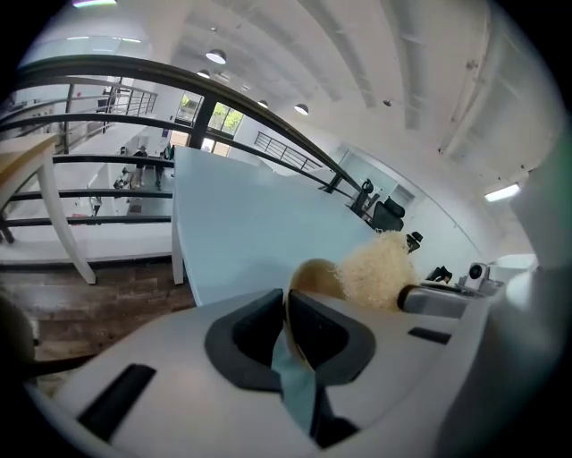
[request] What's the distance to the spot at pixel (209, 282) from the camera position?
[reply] 111 mm
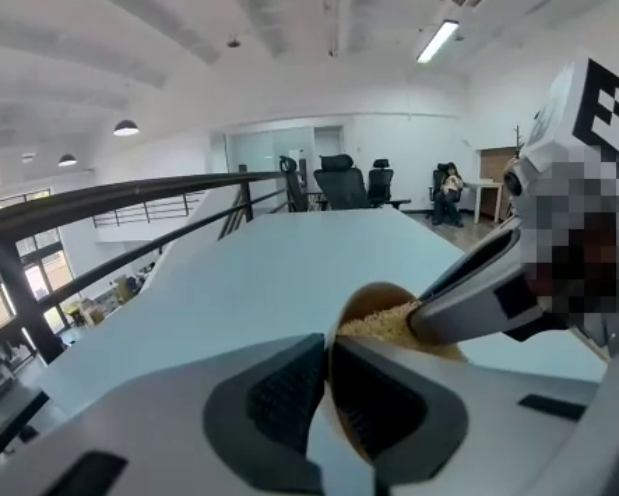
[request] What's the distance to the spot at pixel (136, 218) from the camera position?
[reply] 5343 mm
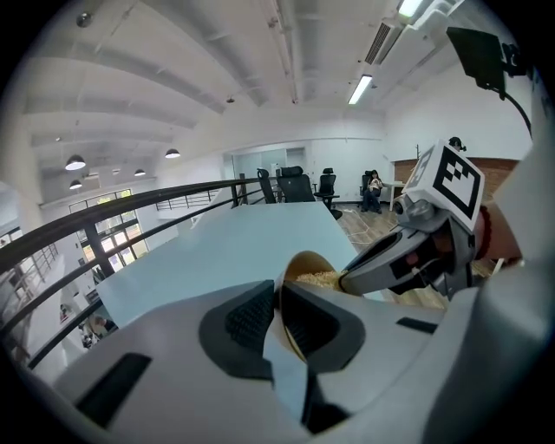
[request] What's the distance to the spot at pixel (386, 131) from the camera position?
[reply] 3557 mm
